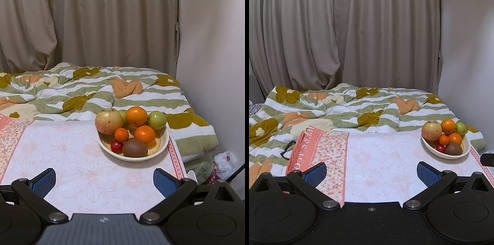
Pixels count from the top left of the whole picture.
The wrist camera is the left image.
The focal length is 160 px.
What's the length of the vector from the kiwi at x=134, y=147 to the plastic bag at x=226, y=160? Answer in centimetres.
Somewhere around 65.0 centimetres.
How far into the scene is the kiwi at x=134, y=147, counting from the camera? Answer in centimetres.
It's roughly 37.2 centimetres from the lens.
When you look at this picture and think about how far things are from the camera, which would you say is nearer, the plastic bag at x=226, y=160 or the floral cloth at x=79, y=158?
The floral cloth is closer to the camera.
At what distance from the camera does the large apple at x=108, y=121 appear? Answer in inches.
The large apple at x=108, y=121 sits about 15.4 inches away.
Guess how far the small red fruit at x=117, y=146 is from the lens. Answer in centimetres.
The depth is 39.9 centimetres.
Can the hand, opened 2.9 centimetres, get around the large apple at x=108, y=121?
no
